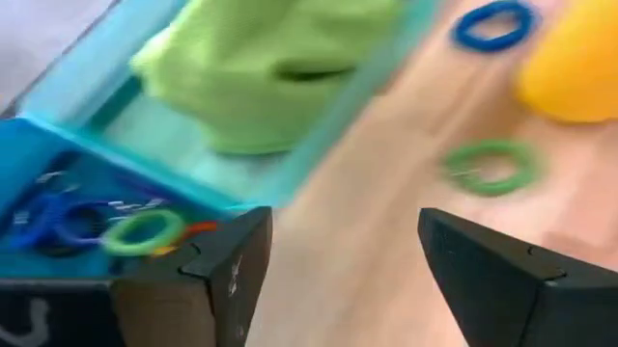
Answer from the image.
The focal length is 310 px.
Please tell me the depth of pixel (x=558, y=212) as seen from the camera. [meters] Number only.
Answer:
0.223
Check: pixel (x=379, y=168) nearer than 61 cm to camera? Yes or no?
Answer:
Yes.
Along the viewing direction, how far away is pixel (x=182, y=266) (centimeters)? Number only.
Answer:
6.5
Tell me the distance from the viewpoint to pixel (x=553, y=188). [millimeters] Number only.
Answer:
229
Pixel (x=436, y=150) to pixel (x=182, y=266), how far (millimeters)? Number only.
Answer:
234
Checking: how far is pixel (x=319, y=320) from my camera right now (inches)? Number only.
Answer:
9.2
